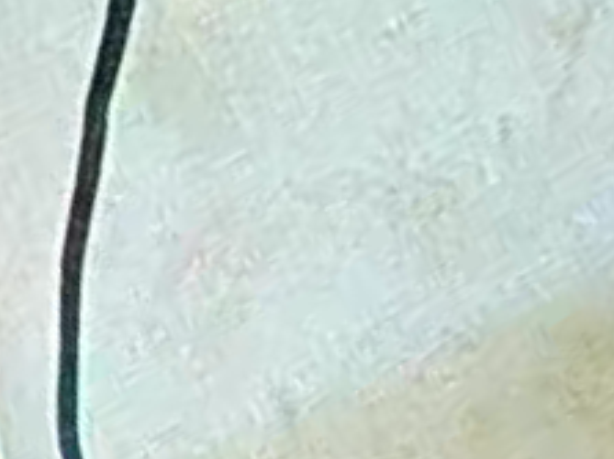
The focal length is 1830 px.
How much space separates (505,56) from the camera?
66.9 centimetres

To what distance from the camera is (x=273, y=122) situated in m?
0.702

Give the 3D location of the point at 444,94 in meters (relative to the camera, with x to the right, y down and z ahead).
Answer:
(0.051, -0.050, 0.683)

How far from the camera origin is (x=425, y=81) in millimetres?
679

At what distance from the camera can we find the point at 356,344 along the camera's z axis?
79.0 centimetres

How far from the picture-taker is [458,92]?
681 mm

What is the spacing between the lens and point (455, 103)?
68.6 cm

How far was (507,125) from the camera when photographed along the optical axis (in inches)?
27.26

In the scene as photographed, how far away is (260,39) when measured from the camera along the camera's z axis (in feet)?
2.156

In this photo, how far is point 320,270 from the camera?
0.766 metres
